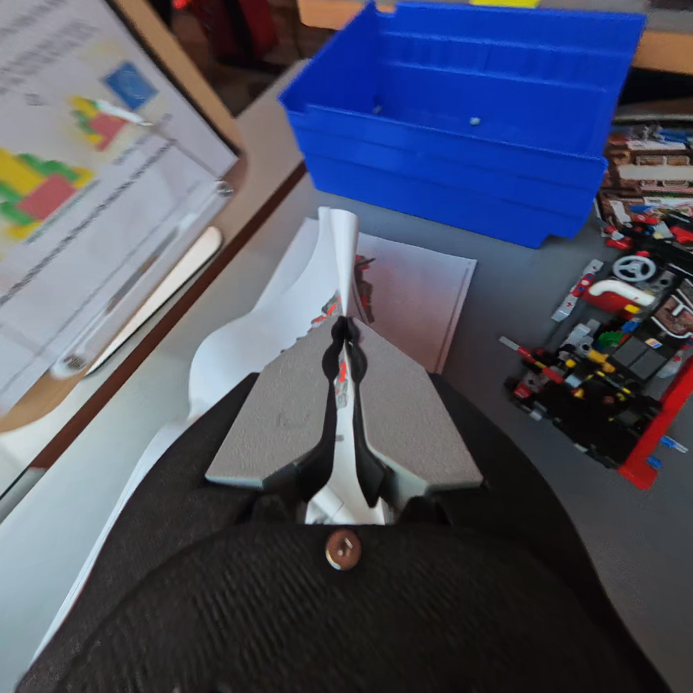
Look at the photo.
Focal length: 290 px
distance the blue bin at (469, 123) and the open instruction booklet at (412, 300)
28.6 centimetres
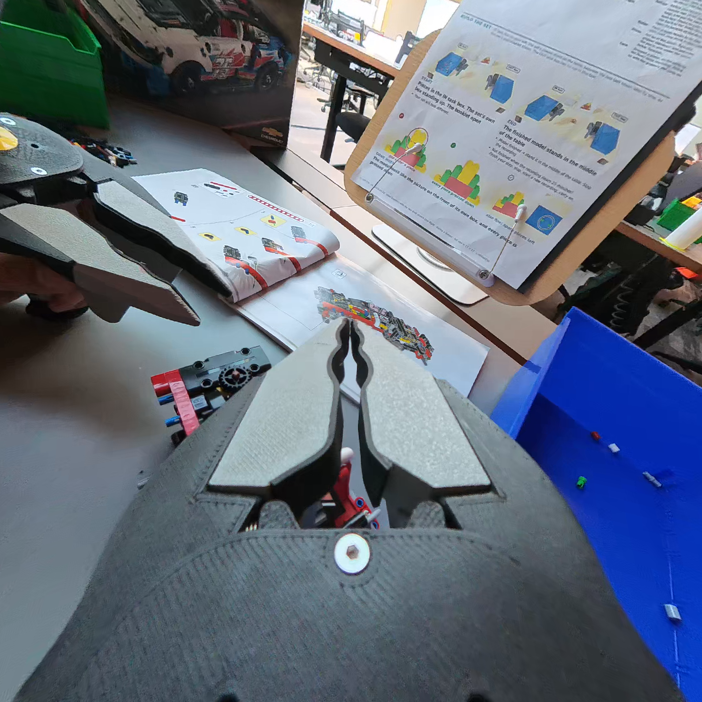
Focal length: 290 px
distance the green plastic bin at (49, 72) and the wooden stand at (565, 272)
72.0 centimetres
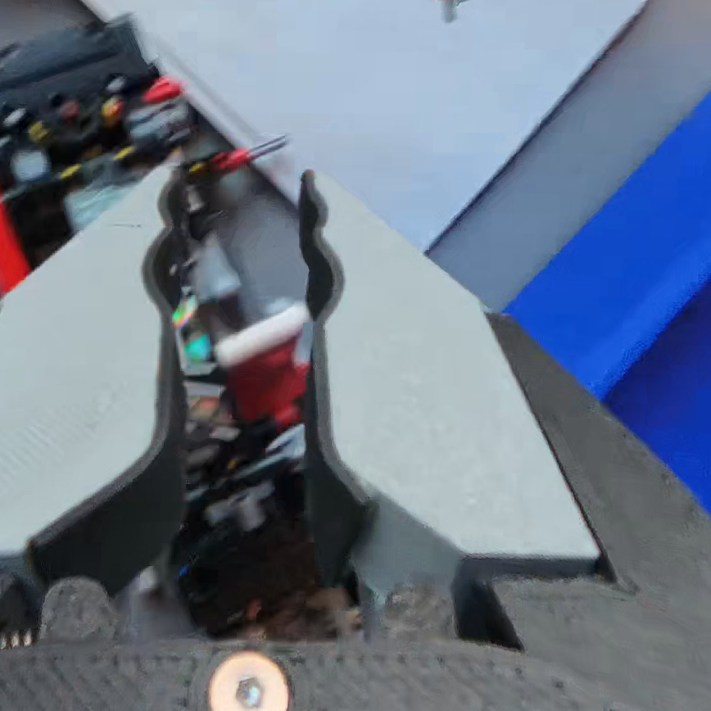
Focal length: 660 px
distance the point at (232, 0) and the point at (110, 427)
21.1 centimetres
